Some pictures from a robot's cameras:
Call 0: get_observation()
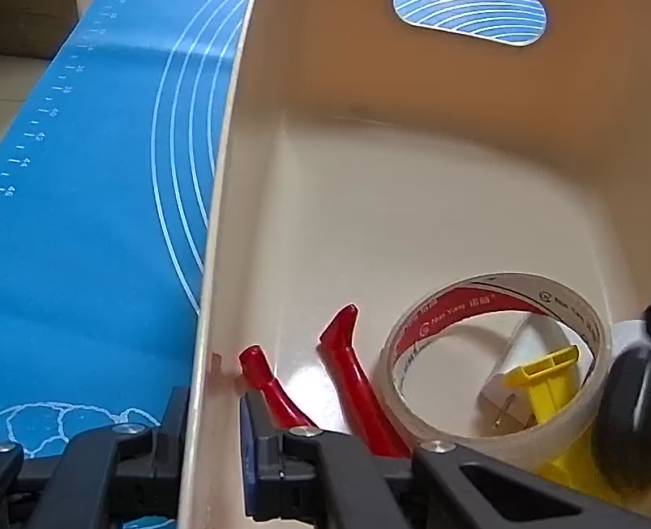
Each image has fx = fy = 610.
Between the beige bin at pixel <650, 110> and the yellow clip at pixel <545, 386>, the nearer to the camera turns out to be the yellow clip.
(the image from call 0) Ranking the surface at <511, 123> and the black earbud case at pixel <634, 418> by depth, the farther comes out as the surface at <511, 123>.
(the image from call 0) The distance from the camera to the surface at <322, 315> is 251 mm.
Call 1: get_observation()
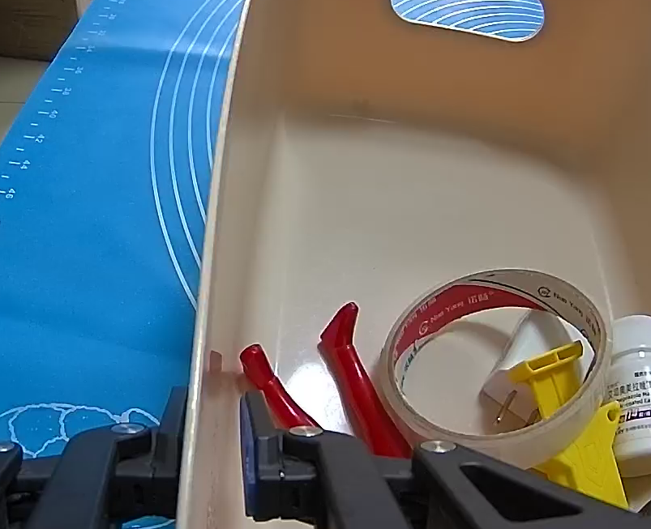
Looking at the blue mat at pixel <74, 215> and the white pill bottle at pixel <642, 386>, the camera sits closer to the white pill bottle.
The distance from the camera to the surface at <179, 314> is 244 mm.
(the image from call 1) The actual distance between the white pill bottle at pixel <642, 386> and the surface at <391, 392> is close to 104 mm.
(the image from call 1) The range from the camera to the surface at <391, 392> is 216 mm.
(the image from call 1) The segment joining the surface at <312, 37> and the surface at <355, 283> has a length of 121 mm.
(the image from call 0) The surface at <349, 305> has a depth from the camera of 246 mm.
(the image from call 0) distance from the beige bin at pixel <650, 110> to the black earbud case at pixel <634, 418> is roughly 162 mm
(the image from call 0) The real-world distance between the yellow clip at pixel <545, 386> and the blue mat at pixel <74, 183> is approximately 226 mm.
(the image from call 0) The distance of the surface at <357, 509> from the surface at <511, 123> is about 284 mm.
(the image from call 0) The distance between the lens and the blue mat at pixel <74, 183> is 272 mm.
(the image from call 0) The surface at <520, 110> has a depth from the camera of 311 mm.
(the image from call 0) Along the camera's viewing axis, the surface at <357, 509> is 73 mm out.
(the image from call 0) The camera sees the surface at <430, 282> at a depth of 270 mm.
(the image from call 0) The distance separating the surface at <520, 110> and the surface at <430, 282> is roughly 116 mm.
